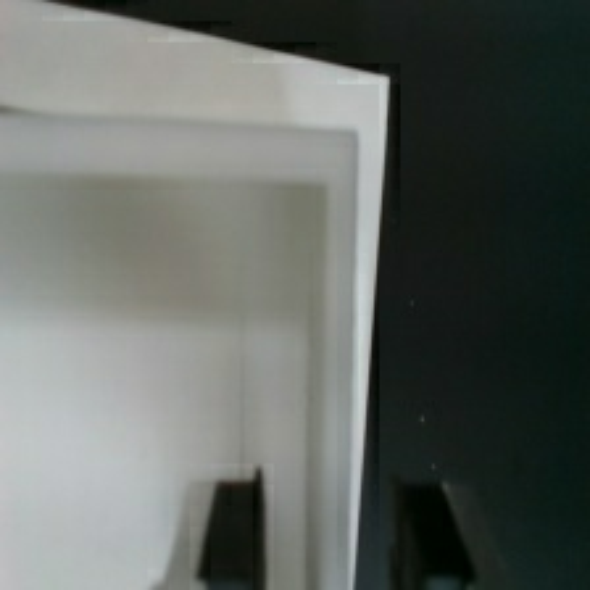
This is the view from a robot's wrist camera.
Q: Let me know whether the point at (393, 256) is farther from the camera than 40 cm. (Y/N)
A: N
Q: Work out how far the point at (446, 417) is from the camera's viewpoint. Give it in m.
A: It's roughly 0.187 m from the lens.
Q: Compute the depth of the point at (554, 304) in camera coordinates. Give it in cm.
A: 18.7 cm.
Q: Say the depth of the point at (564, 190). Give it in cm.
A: Maybe 18.3 cm.
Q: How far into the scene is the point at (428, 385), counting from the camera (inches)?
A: Roughly 7.3 in from the viewpoint.
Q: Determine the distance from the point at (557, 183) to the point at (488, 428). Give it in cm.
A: It comes to 6.8 cm.
